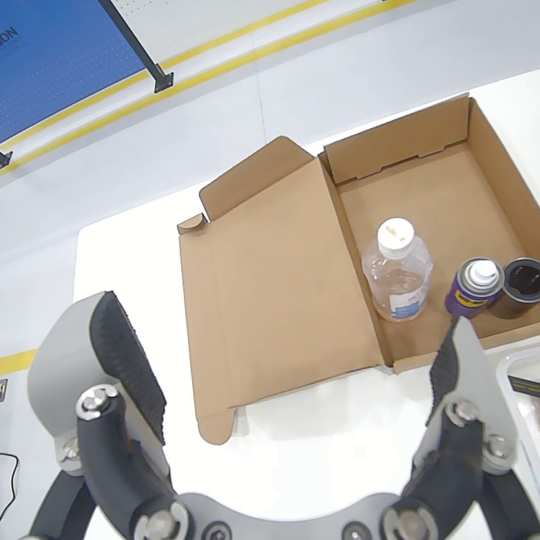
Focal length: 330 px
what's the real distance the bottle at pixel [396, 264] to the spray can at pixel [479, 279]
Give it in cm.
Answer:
9.3 centimetres
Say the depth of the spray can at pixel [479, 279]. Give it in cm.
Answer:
31.9 centimetres
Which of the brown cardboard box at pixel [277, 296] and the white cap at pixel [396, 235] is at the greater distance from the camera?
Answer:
the brown cardboard box
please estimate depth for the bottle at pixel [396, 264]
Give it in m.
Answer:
0.296 metres
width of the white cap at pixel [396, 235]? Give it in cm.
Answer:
3.0 centimetres
